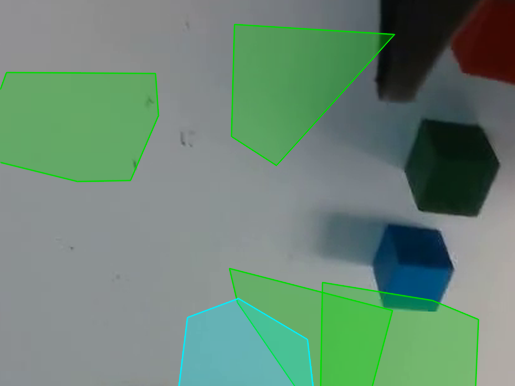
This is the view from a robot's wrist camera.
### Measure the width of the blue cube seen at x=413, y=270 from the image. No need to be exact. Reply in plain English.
I'd estimate 0.07 m.

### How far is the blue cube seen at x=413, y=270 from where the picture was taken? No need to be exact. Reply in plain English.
Approximately 0.62 m.

